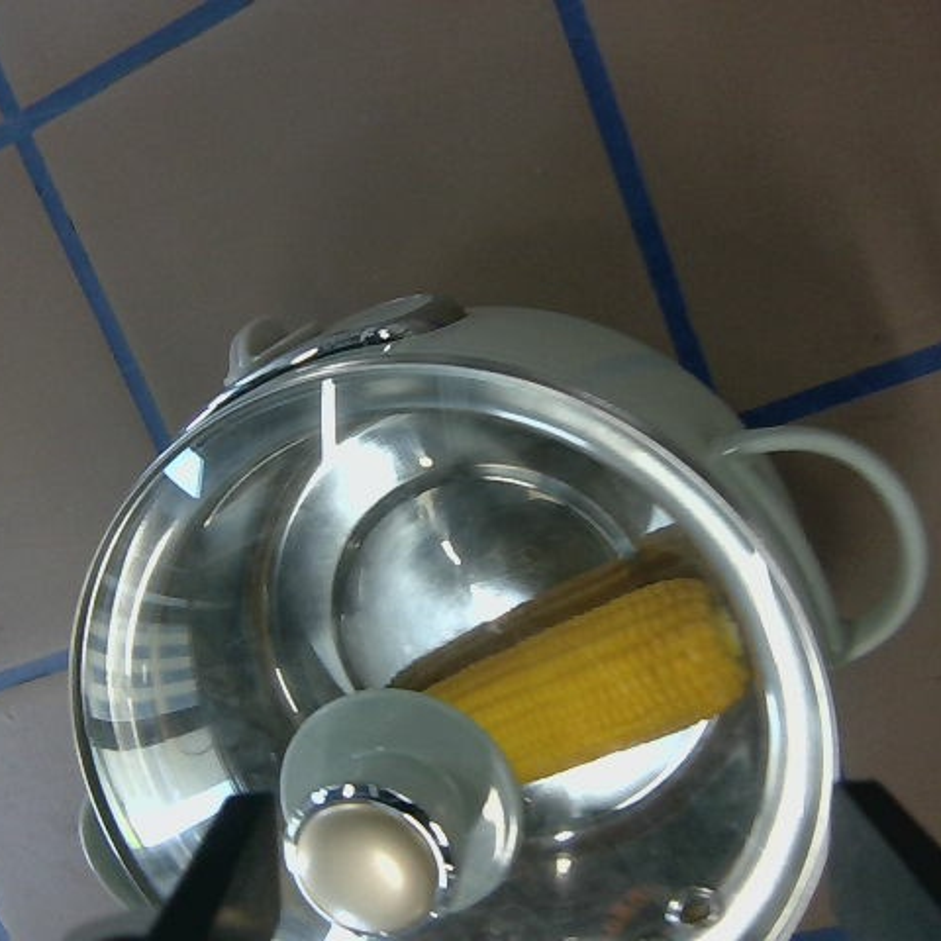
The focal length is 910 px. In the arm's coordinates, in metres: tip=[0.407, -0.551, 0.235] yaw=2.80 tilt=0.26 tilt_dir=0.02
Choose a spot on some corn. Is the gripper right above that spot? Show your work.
Corn: at (612, 677)
Going straight down, the gripper lands at: (632, 539)
Gap right in the image: about -0.004 m
Gap up in the image: about -0.037 m
Image right, in the arm's axes = (cos(yaw), sin(yaw)) = (cos(2.80), sin(2.80)) = (-0.942, 0.335)
Image up, in the arm's axes = (-sin(yaw), cos(yaw)) = (-0.335, -0.942)
Move = gap right * image right + gap up * image up = -0.004 * (-0.942, 0.335) + (-0.037) * (-0.335, -0.942) = (0.016, 0.034) m
New position = tip + move = (0.407, -0.551) + (0.016, 0.034) = (0.423, -0.517) m
Distance to move = sqrt(0.016^2 + 0.034^2) = 0.038 m
Lined up (within 0.02 m)? 0.038 >= 0.02, so no
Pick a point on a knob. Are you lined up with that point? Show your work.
Knob: at (367, 857)
Going straight down, the gripper lands at: (632, 539)
Gap right in the image: about -0.052 m
Gap up in the image: about -0.045 m
Image right, in the arm's axes = (cos(yaw), sin(yaw)) = (cos(2.80), sin(2.80)) = (-0.942, 0.335)
Image up, in the arm's axes = (-sin(yaw), cos(yaw)) = (-0.335, -0.942)
Move = gap right * image right + gap up * image up = -0.052 * (-0.942, 0.335) + (-0.045) * (-0.335, -0.942) = (0.064, 0.025) m
New position = tip + move = (0.407, -0.551) + (0.064, 0.025) = (0.471, -0.526) m
Distance to move = sqrt(0.064^2 + 0.025^2) = 0.069 m
Lined up (within 0.02 m)? 0.069 >= 0.02, so no
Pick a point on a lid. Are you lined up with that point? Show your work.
Lid: at (242, 587)
Going straight down, the gripper lands at: (632, 539)
Gap right in the image: about -0.142 m
Gap up in the image: about -0.016 m
Image right, in the arm's axes = (cos(yaw), sin(yaw)) = (cos(2.80), sin(2.80)) = (-0.942, 0.335)
Image up, in the arm's axes = (-sin(yaw), cos(yaw)) = (-0.335, -0.942)
Move = gap right * image right + gap up * image up = -0.142 * (-0.942, 0.335) + (-0.016) * (-0.335, -0.942) = (0.139, -0.032) m
New position = tip + move = (0.407, -0.551) + (0.139, -0.032) = (0.546, -0.583) m
Distance to move = sqrt(0.139^2 + (-0.032)^2) = 0.143 m
Lined up (within 0.02 m)? 0.143 >= 0.02, so no
